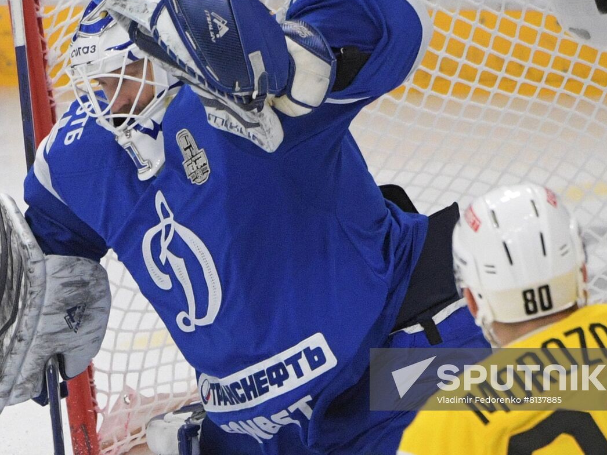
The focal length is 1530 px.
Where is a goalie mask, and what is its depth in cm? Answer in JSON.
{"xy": [120, 86], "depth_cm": 290.7}
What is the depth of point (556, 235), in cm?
233.3
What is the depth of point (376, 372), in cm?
312.5
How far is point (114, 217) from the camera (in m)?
3.09
